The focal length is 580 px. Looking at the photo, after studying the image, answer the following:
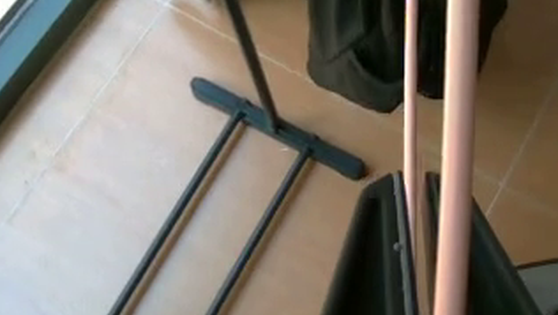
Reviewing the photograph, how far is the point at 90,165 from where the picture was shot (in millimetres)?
1269

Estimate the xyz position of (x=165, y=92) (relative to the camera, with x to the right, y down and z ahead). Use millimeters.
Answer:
(-237, -133, 1303)

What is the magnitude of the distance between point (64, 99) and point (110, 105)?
0.339 ft

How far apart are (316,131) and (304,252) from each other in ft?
0.833

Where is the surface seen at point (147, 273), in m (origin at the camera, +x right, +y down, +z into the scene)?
(-0.255, 0.230, 1.165)

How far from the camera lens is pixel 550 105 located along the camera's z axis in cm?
115.0

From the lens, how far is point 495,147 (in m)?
1.139

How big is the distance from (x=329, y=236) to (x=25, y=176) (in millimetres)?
645

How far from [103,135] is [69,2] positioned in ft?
1.014

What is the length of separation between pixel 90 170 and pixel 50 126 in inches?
5.61

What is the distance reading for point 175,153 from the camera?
1.248 metres

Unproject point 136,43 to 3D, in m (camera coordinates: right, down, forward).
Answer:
(-0.305, -0.245, 1.360)

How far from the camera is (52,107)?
1335 mm

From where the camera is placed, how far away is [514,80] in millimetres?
1182

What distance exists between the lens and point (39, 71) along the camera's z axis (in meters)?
1.369

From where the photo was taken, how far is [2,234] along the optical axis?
4.076 ft

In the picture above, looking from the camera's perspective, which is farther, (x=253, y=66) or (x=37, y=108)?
(x=37, y=108)

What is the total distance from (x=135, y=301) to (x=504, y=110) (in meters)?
0.837

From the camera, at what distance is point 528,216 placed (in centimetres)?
107.8

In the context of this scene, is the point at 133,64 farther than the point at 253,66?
Yes
